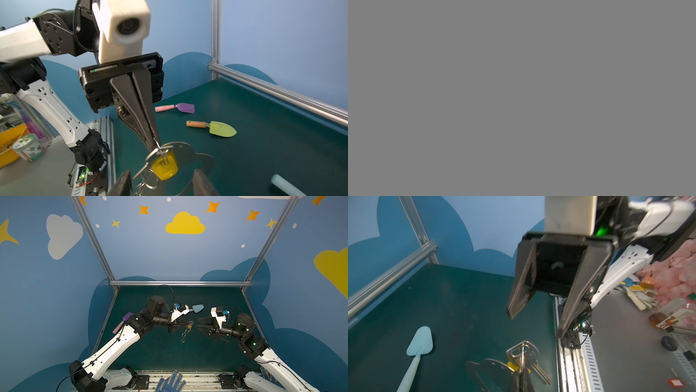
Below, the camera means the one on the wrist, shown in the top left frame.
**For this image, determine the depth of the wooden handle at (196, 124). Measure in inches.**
22.3 inches.

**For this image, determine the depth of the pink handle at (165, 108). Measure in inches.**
27.8 inches.

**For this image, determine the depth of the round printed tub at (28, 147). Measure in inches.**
22.7 inches.

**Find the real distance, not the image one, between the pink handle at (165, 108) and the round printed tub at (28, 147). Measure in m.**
Estimated: 0.620 metres.

